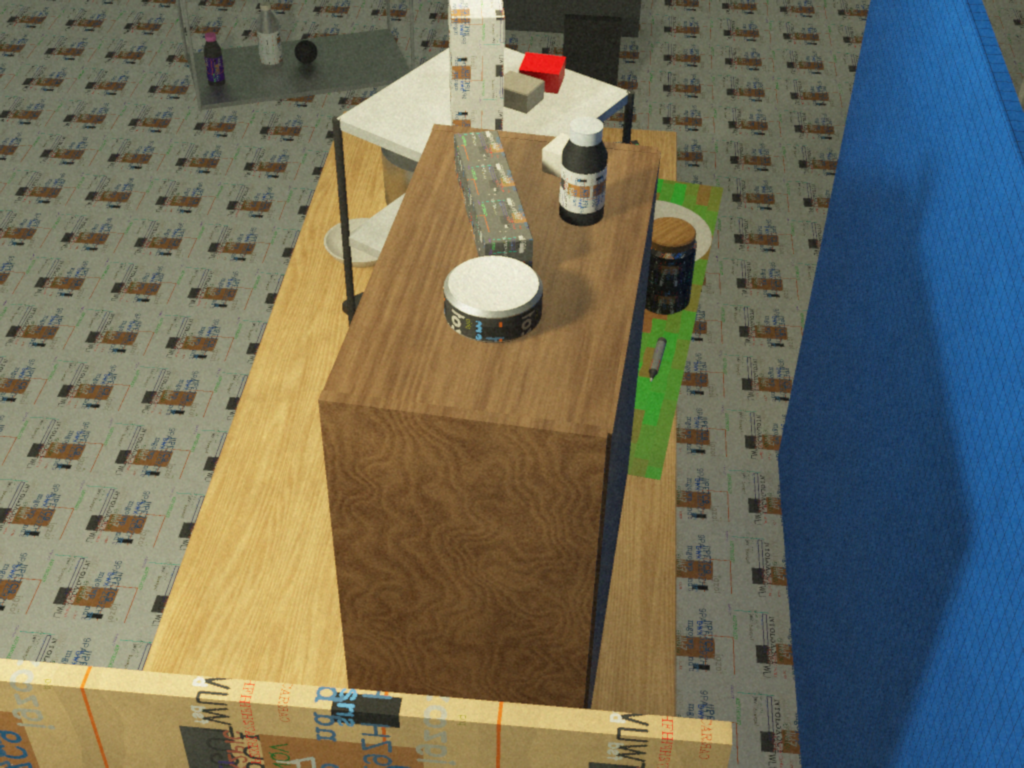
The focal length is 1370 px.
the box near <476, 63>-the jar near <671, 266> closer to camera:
the box
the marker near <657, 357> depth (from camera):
1.84 metres
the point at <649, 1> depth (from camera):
4.34 metres
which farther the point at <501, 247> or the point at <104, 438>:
the point at <104, 438>
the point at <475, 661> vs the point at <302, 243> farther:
the point at <302, 243>
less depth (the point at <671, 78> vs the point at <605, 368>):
the point at <605, 368>
